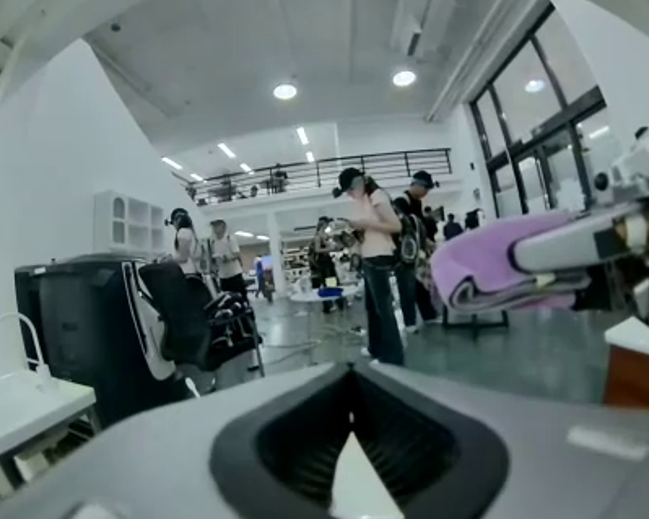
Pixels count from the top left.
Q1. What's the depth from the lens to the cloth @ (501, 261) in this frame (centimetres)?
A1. About 15.6 cm.

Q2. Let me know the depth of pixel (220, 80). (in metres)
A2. About 4.952 m.

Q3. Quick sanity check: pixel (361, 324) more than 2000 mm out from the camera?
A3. Yes.

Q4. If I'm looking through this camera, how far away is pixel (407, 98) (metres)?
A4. About 5.828 m.

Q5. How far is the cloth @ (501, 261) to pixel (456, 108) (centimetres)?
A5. About 718.7 cm.

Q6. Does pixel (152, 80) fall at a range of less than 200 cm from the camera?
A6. No.

